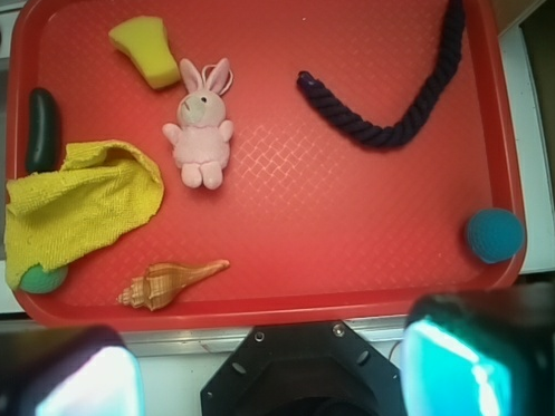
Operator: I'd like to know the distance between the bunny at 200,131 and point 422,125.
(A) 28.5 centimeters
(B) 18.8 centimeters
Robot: B
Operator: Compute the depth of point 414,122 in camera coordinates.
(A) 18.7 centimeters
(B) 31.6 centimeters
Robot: B
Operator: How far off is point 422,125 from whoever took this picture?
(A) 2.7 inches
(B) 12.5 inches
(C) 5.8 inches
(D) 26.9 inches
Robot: B
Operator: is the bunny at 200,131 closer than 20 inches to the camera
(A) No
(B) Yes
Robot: B
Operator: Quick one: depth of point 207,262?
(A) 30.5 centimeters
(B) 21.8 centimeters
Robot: A
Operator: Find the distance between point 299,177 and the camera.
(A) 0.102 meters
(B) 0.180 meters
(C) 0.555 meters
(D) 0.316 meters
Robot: D
